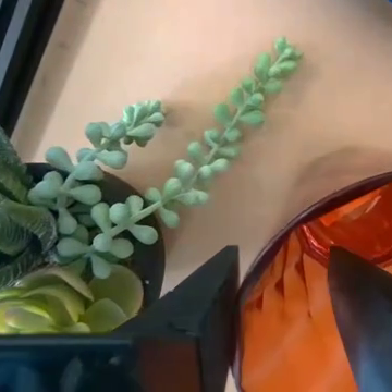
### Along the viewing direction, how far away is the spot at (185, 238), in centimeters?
Maybe 22.1 centimeters.

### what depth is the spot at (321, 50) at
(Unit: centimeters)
I'd estimate 17.9 centimeters.

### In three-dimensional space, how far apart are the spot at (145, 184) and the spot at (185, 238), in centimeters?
I'd say 4.1 centimeters.

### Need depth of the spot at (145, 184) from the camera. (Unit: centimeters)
Roughly 22.1 centimeters from the viewpoint.

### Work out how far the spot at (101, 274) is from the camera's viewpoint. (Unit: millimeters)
Maybe 149 millimeters.

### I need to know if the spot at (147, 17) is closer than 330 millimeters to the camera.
yes

